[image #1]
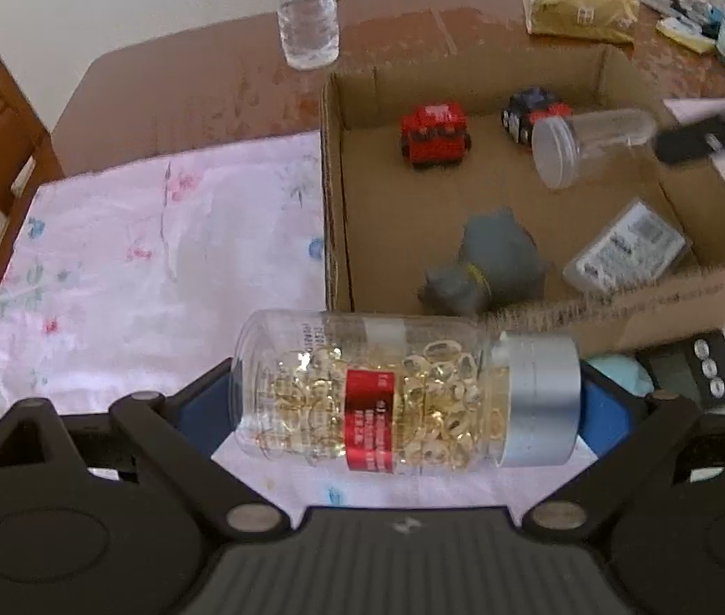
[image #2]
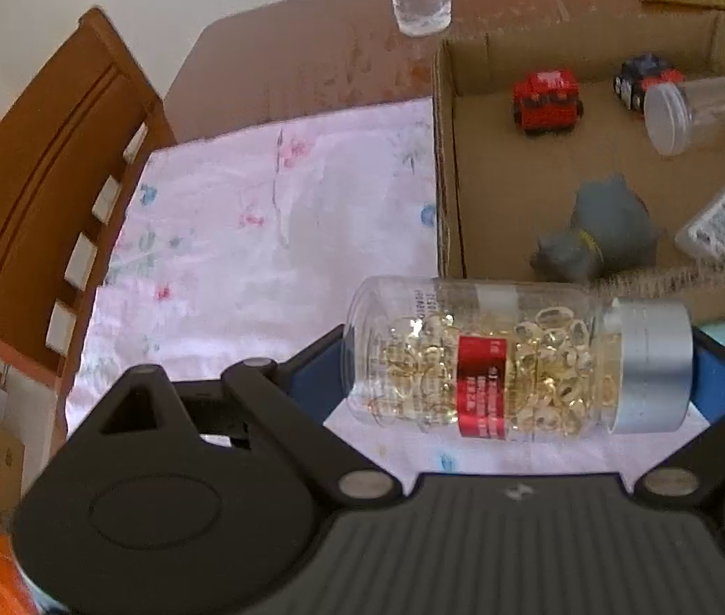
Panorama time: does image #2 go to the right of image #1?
no
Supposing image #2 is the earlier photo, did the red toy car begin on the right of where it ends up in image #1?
yes
